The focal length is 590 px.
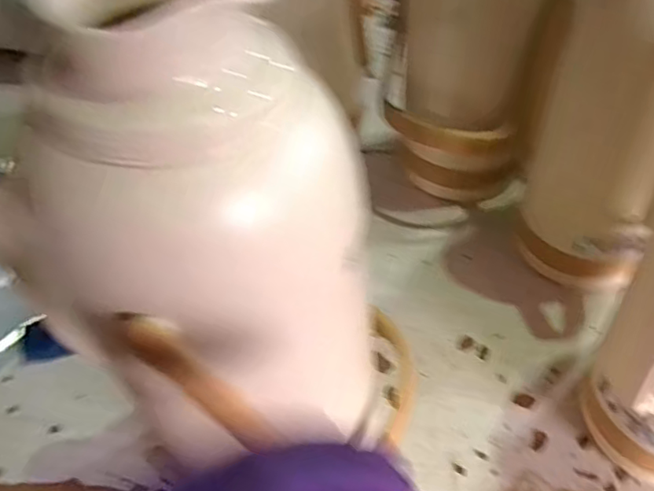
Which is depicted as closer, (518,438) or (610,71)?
(610,71)

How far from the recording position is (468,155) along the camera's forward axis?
2.056 feet

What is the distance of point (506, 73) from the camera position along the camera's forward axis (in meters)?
0.591

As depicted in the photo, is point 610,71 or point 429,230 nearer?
point 610,71

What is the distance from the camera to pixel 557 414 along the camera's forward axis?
50.7cm

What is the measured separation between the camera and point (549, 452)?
0.483 m

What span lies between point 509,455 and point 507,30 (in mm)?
400

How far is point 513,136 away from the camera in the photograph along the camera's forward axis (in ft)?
2.036

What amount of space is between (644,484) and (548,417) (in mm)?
100

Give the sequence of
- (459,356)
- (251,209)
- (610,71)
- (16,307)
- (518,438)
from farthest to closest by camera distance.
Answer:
1. (16,307)
2. (459,356)
3. (518,438)
4. (610,71)
5. (251,209)

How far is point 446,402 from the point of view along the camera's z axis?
20.86 inches

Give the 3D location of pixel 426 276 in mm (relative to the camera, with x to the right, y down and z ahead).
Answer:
(110, 34, 630)

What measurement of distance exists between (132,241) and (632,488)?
0.441 metres

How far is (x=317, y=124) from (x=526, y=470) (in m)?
0.366

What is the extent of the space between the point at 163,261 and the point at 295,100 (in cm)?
8.6

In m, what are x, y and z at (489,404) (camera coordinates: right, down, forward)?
(0.153, 0.150, 0.524)

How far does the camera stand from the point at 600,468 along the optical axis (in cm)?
46.6

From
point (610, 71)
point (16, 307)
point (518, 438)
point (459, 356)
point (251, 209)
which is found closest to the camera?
point (251, 209)

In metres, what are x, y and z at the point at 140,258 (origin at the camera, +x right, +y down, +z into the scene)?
(-0.073, 0.006, 0.258)

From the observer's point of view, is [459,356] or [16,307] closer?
[459,356]

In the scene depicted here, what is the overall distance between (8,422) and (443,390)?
1.257 ft

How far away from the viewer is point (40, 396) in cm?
58.2

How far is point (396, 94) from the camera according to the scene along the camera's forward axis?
2.286 feet
